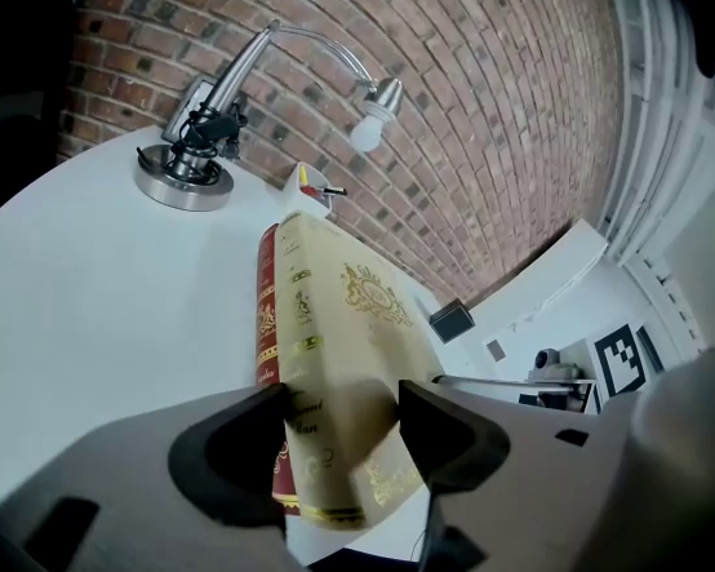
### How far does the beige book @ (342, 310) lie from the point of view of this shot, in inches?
~4.1 inches

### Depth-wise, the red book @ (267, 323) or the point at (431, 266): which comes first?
the red book @ (267, 323)

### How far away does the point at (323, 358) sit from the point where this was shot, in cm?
~8.3 centimetres

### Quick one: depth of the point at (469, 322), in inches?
~21.7 inches

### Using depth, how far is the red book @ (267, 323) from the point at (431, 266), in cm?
~86.0 centimetres

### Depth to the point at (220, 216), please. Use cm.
~22.7 centimetres

